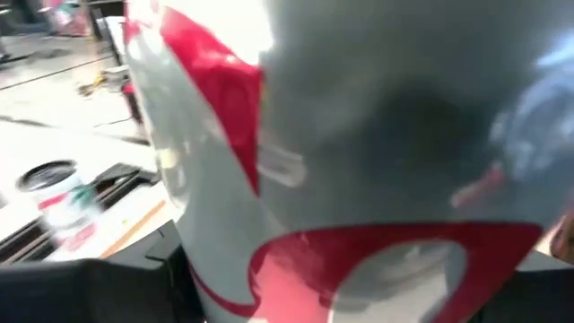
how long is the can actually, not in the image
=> 9.8 centimetres.
